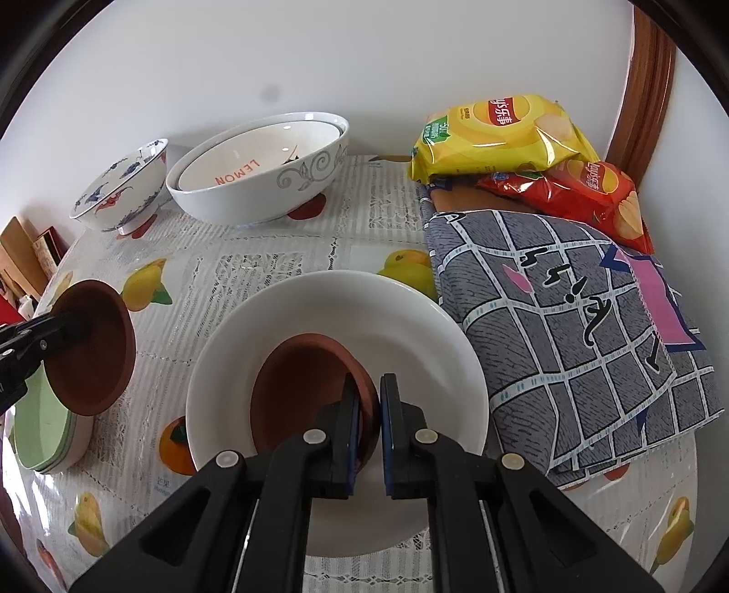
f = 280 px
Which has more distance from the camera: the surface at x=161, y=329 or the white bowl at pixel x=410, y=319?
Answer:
the surface at x=161, y=329
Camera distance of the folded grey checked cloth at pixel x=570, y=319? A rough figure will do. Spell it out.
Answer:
fifteen centimetres
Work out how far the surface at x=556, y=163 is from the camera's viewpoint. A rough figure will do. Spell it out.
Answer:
eighteen centimetres
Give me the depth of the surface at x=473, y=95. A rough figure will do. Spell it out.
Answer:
twenty-seven centimetres
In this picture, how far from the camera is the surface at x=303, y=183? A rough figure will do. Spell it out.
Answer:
twenty centimetres
